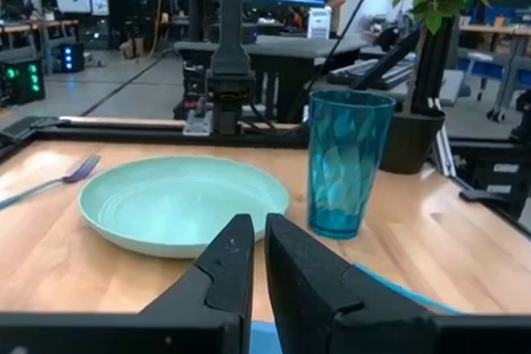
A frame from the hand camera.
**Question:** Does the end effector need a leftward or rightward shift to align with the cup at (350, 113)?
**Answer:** right

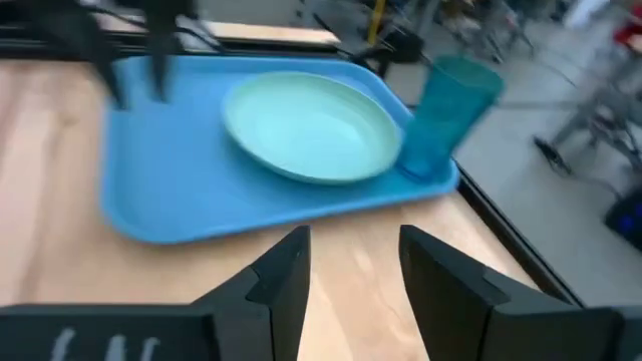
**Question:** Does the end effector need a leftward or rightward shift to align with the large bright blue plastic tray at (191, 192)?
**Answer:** left

